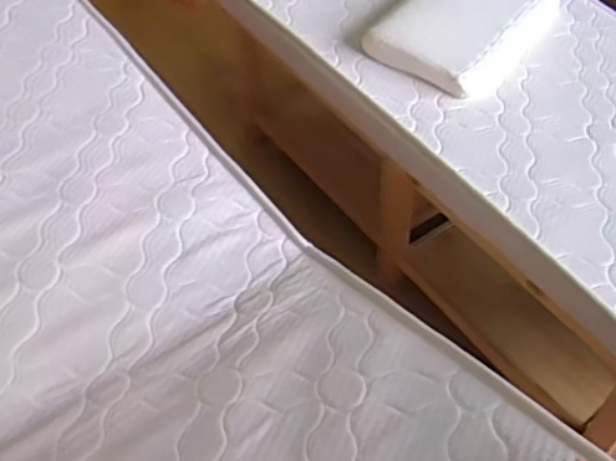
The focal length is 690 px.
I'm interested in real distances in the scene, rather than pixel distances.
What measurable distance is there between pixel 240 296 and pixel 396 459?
0.413 metres

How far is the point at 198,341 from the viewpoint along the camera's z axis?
3.466 feet

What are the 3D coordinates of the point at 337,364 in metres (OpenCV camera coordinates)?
(0.044, 0.179, 0.934)

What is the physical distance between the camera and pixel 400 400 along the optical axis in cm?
86.0

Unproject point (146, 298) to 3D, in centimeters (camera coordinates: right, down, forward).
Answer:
(-24.5, 10.5, 112.2)

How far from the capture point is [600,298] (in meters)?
1.102

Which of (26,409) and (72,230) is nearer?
(26,409)

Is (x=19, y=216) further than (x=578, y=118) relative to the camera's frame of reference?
No

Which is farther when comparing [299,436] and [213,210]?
[213,210]

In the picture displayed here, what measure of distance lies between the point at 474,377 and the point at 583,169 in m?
0.613

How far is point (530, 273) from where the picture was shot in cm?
123.0

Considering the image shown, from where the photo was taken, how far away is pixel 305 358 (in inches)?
37.83

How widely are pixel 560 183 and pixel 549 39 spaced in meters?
0.475

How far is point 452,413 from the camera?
82.0 centimetres

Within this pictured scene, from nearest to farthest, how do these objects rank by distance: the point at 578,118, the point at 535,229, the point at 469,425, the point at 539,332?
the point at 469,425, the point at 535,229, the point at 578,118, the point at 539,332

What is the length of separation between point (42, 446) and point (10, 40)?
37.94 inches

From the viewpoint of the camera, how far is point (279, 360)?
96.7 cm

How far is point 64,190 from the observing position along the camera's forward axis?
1.267 m

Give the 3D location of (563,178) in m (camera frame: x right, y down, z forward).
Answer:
(0.489, -0.100, 1.274)

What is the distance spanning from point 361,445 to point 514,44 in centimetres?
103.1

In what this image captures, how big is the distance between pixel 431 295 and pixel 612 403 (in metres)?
0.543

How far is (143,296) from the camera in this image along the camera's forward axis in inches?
44.29

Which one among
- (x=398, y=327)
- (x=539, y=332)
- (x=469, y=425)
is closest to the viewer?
(x=469, y=425)
